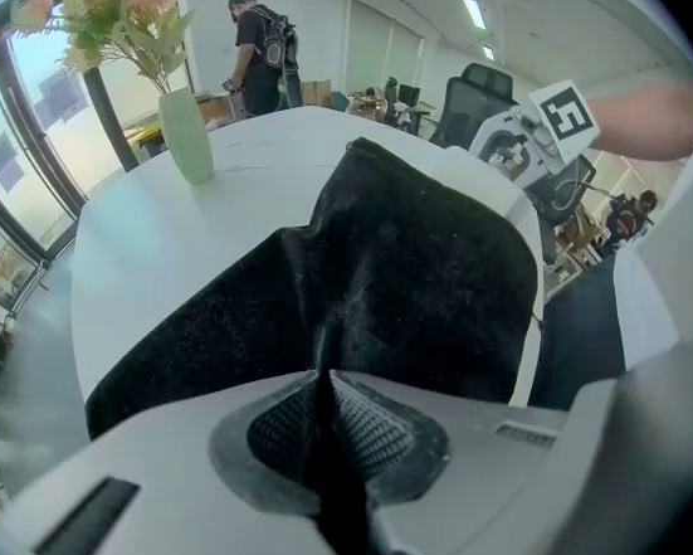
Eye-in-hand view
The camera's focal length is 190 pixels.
Q: Is the spot at (419, 311) located more distant from the camera compared to the spot at (167, 186)? Answer yes or no.
A: no
Q: Given the spot at (260, 218) and the spot at (268, 243), return the one closer to the camera.
A: the spot at (268, 243)
Q: Which has the larger depth value, the spot at (424, 147) or the spot at (276, 141)?
A: the spot at (424, 147)
Q: Estimate the true distance between the spot at (260, 218) and the spot at (424, 147). (Unit: m) A rough figure will do.
A: around 0.40 m
